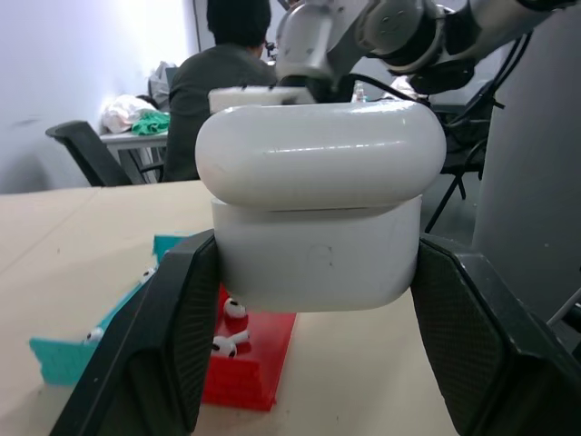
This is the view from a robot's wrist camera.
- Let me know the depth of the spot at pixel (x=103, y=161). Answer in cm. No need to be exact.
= 101
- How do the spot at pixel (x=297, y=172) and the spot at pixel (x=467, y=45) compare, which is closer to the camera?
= spot at pixel (x=297, y=172)
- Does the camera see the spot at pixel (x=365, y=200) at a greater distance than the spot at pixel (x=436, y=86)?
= no
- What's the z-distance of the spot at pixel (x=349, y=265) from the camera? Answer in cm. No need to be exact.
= 8
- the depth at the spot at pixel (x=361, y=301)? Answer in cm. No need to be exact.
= 9
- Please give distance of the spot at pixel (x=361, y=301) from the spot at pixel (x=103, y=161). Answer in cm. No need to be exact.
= 108
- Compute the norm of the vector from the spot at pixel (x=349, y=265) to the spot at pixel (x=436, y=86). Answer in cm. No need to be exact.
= 33
